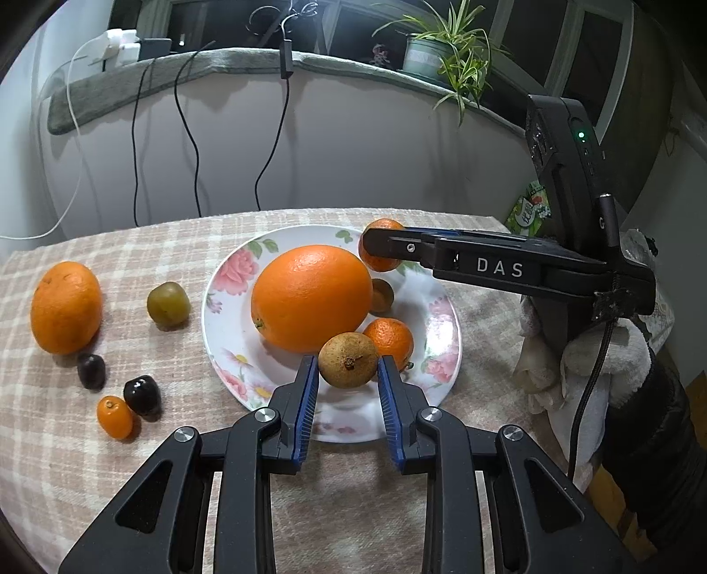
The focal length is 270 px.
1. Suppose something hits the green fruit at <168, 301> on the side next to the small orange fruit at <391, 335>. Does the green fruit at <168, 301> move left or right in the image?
left
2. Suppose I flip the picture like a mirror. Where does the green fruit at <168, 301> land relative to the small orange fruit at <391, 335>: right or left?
right
